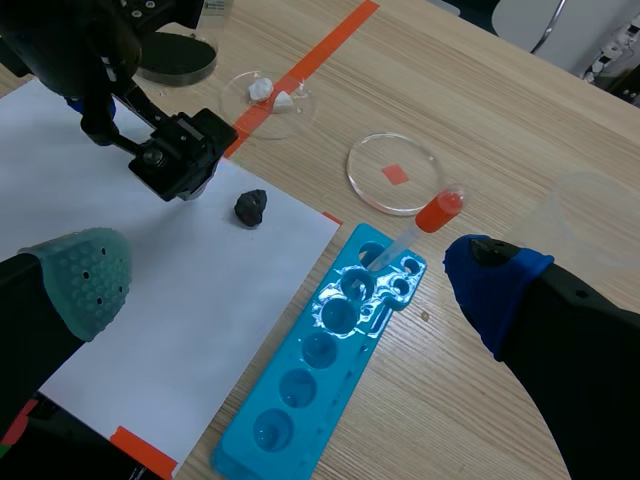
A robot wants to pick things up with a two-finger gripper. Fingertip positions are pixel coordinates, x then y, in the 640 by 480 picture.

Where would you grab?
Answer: [[252, 120], [278, 75]]

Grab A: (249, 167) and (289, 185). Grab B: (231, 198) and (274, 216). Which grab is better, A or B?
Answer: B

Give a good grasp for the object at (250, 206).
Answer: [[225, 201], [276, 217]]

